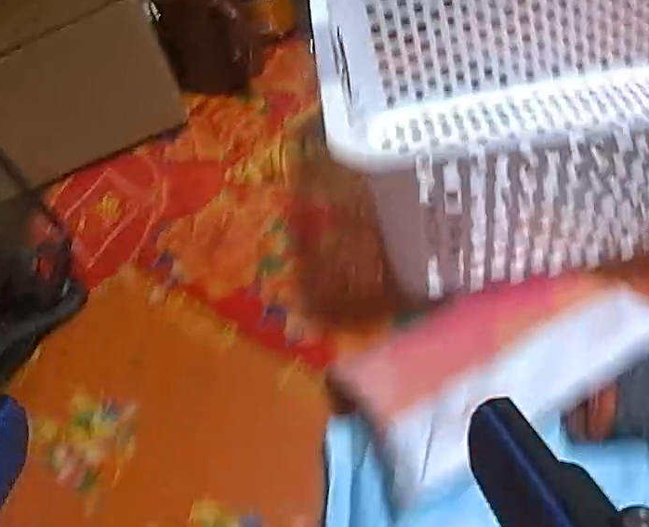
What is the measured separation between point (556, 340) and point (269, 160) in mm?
284

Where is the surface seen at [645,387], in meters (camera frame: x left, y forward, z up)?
(-0.137, 0.210, -0.052)

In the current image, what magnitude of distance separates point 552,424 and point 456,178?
11.0cm

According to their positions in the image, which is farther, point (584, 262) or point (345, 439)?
point (584, 262)

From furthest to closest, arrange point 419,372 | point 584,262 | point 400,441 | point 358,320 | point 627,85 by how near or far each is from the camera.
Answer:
point 627,85
point 358,320
point 584,262
point 419,372
point 400,441

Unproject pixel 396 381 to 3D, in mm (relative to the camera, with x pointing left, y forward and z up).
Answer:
(-34, 258, -54)

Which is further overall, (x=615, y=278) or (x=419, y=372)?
(x=615, y=278)

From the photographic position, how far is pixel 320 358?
1.064 ft

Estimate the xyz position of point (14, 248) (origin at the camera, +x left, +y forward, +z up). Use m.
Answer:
(0.204, 0.339, 0.009)

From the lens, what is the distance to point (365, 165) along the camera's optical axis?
0.232 meters

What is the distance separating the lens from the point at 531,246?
11.17 inches

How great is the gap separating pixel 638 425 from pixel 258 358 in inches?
8.38

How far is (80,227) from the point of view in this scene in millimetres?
449

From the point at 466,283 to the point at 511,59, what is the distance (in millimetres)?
204

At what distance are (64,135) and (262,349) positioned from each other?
0.293 metres

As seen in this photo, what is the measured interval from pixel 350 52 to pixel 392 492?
29.2 centimetres

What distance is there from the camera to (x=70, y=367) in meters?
0.354

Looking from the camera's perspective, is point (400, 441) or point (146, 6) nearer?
point (400, 441)

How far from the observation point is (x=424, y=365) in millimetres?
264

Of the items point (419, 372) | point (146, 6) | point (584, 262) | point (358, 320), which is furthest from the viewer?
point (146, 6)

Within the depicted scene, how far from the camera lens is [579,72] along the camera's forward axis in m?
0.414

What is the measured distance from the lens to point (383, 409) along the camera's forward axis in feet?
0.800

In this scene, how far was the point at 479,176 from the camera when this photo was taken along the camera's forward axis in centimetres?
23.9
